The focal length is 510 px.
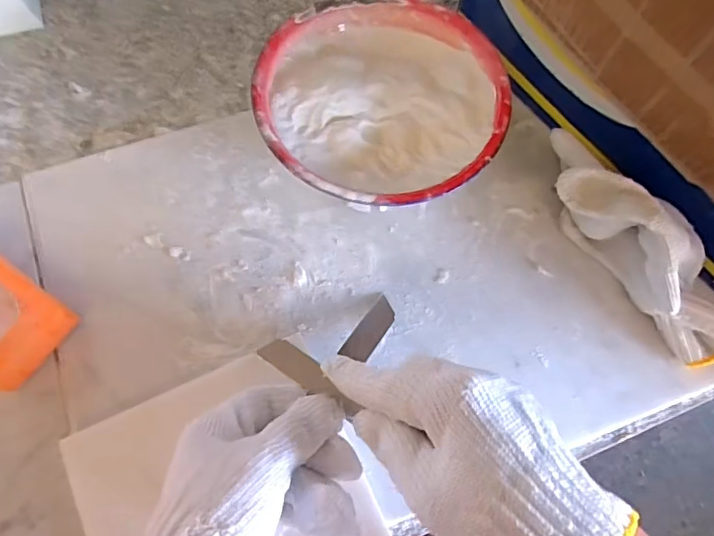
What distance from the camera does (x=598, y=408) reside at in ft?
1.052

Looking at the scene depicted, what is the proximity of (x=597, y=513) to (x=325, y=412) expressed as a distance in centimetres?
13.3

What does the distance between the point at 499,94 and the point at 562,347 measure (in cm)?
17.5

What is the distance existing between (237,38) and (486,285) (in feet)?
0.939

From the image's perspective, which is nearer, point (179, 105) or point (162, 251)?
point (162, 251)

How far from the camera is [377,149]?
1.136 feet

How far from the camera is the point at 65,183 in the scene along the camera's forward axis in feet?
1.181

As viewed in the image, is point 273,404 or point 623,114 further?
point 623,114

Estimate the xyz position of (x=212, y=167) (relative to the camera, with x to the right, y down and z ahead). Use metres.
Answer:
(-0.104, -0.073, 0.368)

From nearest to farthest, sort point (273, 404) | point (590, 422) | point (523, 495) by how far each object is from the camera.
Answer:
1. point (523, 495)
2. point (273, 404)
3. point (590, 422)

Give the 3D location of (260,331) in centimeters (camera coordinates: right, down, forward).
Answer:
(-6.2, 4.1, 32.6)

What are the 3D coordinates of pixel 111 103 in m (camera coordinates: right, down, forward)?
(-0.188, -0.125, 0.393)

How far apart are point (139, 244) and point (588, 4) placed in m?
0.317

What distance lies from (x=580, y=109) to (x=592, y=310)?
0.139 metres

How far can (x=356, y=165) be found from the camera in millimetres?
334

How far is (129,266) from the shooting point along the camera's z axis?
339 mm

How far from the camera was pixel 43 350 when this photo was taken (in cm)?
30.7

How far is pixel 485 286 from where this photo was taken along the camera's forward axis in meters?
0.344

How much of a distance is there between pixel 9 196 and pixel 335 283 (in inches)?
9.30

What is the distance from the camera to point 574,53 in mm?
324

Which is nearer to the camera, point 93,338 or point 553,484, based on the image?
point 553,484

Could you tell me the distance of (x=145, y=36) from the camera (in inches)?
16.48

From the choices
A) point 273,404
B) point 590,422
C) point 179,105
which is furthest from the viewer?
point 179,105
